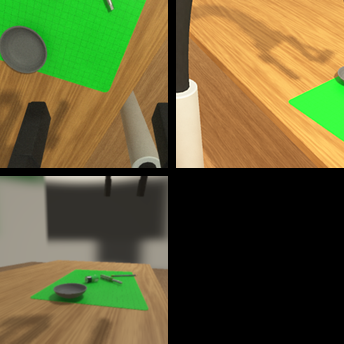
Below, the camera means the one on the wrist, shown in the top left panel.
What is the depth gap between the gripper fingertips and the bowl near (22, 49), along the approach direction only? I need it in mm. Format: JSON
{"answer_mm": 250}
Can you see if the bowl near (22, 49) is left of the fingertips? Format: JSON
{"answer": true}
